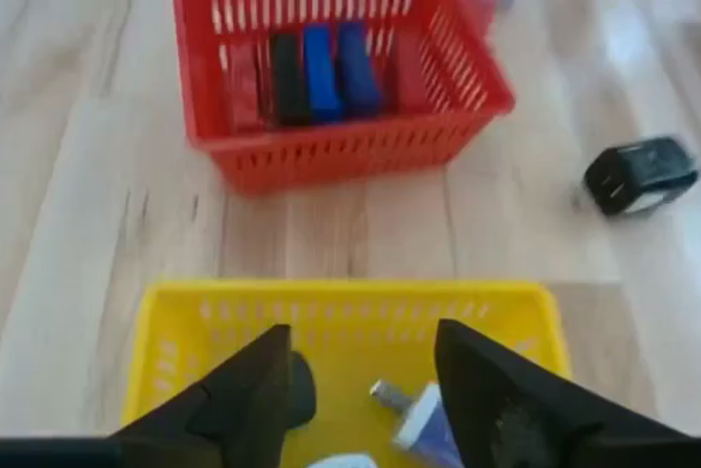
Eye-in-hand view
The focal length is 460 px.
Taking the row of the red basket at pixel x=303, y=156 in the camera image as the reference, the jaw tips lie below it.
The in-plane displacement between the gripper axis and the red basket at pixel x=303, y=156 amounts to 22 mm to the left and 27 mm up.
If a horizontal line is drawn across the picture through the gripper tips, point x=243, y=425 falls below it.
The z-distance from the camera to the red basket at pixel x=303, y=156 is 219 mm.
